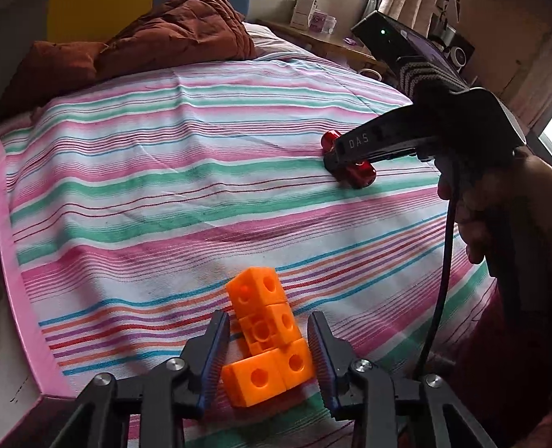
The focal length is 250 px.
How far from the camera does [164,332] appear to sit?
10.8 cm

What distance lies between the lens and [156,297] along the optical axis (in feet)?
0.392

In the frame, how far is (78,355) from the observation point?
8.4 centimetres

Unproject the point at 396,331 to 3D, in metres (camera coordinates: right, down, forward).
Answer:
(0.080, 0.068, 0.139)

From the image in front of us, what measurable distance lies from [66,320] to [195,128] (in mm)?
201

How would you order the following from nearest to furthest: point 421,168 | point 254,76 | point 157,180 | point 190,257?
point 190,257, point 157,180, point 421,168, point 254,76

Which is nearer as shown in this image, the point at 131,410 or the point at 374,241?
the point at 131,410

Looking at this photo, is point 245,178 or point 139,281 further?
point 245,178

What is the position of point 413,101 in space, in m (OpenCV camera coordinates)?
(0.077, -0.071, 0.112)

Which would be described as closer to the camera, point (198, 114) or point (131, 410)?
point (131, 410)

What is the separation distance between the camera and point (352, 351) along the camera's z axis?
83mm

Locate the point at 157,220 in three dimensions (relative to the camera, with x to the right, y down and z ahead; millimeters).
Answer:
(-78, -3, 151)

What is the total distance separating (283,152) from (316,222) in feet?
0.289

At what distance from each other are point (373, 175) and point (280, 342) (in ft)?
0.595

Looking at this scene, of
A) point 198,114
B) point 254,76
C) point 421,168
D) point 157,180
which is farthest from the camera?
point 254,76

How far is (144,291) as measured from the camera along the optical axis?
11.9 centimetres

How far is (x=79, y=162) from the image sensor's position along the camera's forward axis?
0.523 feet

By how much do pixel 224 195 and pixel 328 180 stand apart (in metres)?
0.099

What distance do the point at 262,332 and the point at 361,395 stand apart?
0.180ft

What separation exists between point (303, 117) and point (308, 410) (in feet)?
1.007

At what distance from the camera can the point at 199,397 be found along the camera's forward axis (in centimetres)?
6.0

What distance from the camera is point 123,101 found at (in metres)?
0.242

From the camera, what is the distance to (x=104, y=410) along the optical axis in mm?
43
